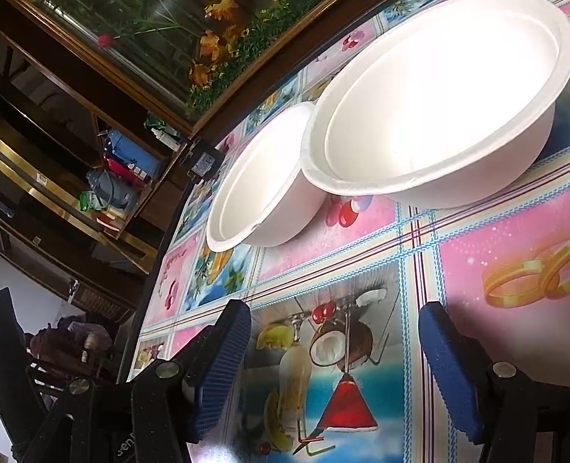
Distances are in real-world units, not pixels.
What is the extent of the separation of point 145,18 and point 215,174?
106.0cm

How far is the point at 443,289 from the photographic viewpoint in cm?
12.5

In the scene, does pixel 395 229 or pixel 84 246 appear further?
pixel 84 246

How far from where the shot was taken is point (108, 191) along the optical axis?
1692 millimetres

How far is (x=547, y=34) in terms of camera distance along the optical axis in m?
0.084

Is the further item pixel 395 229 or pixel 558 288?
pixel 395 229

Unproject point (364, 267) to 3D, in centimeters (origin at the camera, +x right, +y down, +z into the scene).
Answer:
(4.2, 1.9, 16.9)

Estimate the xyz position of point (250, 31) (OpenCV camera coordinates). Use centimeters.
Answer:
(-15.9, -76.0, 107.7)

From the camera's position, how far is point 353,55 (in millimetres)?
348

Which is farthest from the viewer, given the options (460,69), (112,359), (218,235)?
(112,359)

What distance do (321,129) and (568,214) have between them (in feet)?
0.440

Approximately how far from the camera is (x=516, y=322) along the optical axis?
92mm

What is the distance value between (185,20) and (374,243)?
1312 mm

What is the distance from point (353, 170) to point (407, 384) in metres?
0.104

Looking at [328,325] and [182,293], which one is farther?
[182,293]

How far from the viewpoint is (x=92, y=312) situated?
149.91 inches

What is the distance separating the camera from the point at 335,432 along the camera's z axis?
0.422ft

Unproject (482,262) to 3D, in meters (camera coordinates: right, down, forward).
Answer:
(0.081, 0.013, 0.115)

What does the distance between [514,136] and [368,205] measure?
0.398ft

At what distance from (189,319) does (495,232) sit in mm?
287

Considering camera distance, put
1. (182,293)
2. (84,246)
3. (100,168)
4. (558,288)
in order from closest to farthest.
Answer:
1. (558,288)
2. (182,293)
3. (100,168)
4. (84,246)

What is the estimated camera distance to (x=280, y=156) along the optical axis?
0.276 meters

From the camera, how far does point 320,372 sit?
155 mm
